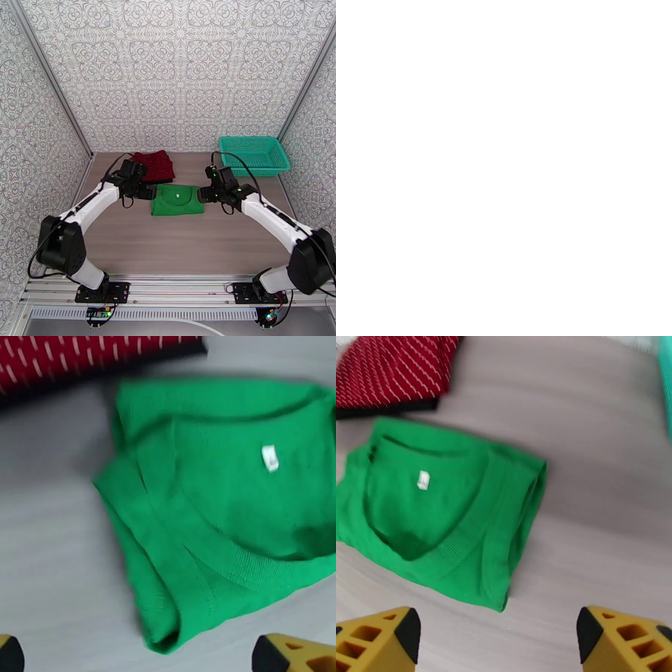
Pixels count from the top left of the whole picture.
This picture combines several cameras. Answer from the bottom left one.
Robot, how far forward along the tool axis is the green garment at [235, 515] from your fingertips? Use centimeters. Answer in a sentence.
Ignoring sideways offset, the green garment at [235, 515] is ahead of the fingertips along the gripper's pointing direction by 13.7 cm.
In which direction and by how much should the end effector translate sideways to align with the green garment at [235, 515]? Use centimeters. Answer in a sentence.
The sideways correction needed to align the end effector with the green garment at [235, 515] is 7.8 cm to the right.
